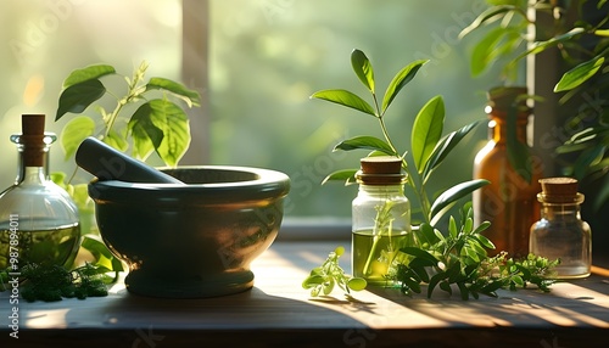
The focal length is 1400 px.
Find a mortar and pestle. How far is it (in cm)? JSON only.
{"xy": [183, 220], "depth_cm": 100.9}
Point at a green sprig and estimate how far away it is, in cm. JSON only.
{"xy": [331, 278], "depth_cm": 105.0}
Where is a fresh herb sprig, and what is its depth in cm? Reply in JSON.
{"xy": [467, 263], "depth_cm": 105.9}
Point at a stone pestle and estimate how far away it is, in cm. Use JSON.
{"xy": [117, 164], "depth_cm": 106.2}
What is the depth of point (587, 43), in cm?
123.2
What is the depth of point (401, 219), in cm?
108.4
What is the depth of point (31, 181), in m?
1.10
